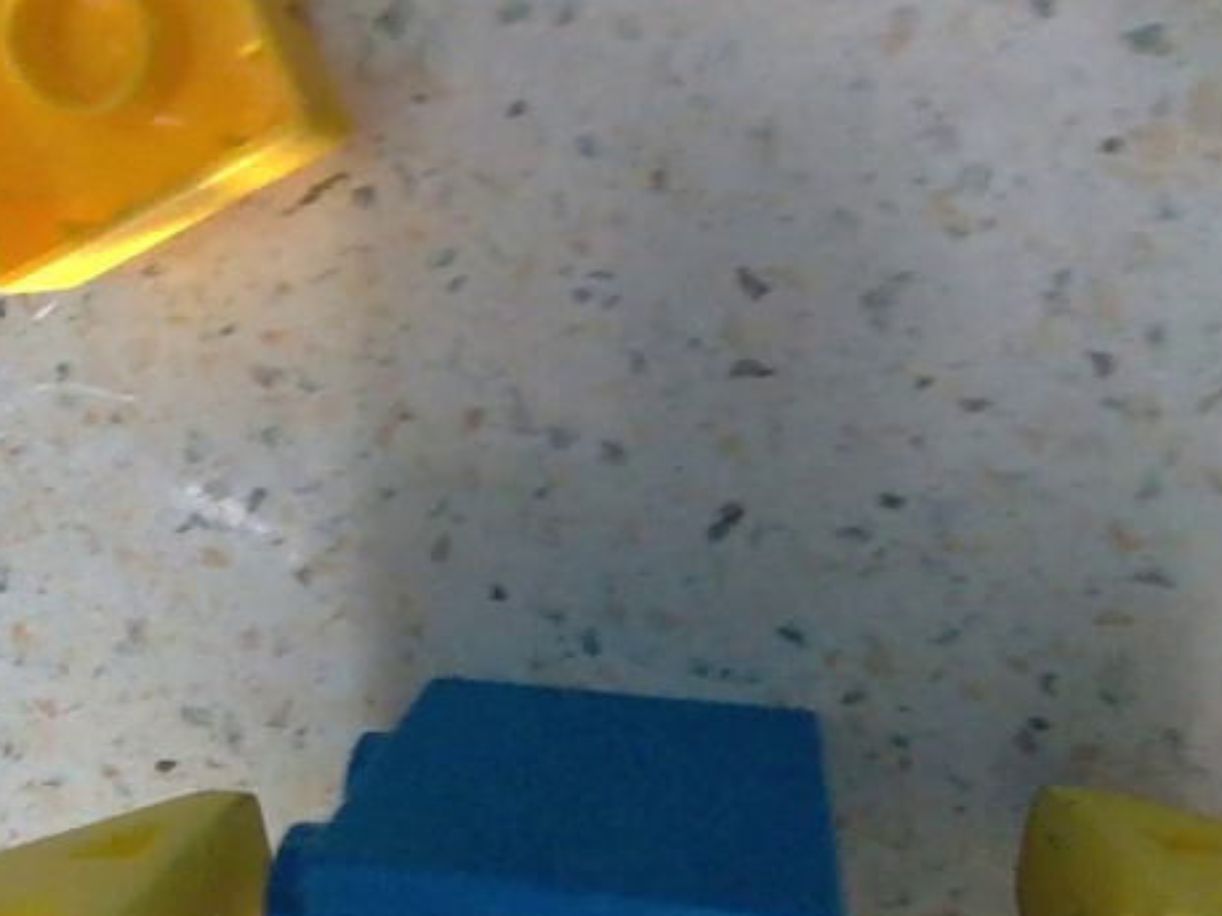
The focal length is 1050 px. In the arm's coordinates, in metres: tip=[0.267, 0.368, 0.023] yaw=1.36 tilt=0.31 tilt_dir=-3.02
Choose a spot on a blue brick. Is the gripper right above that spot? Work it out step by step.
Blue brick: at (571, 898)
Going straight down, the gripper lands at: (642, 842)
Offset right in the picture ≈ -0.004 m
Offset up in the picture ≈ 0.007 m (as if seen from straight overhead; perspective puts the point's pixel below the landing spot)
Picture right, in the arm's axes = (cos(yaw), sin(yaw)) = (cos(1.36), sin(1.36)) = (0.209, 0.978)
Picture up, in the arm's axes = (-sin(yaw), cos(yaw)) = (-0.978, 0.209)
Move = offset right × picture right + offset up × picture up = -0.004 × (0.209, 0.978) + 0.007 × (-0.978, 0.209) = (-0.008, -0.002) m
Goal = tip + move = (0.267, 0.368) + (-0.008, -0.002) = (0.259, 0.366) m
Length of the move = √((-0.008)² + (-0.002)²) = 0.008 m
Lined up (within 0.02 m)? 0.008 < 0.02, so yes
